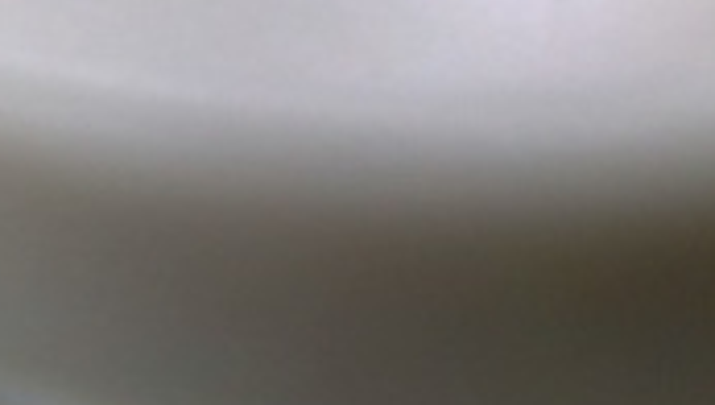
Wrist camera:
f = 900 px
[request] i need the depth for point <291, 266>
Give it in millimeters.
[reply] 46 mm.
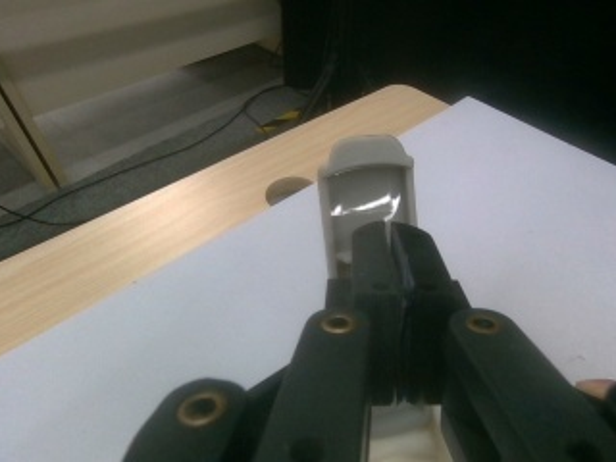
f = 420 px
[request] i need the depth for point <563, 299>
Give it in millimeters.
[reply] 279 mm.
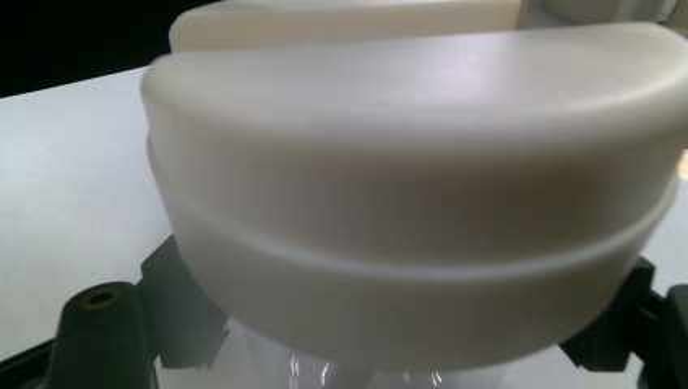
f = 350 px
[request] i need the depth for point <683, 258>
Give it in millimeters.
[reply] 171 mm.
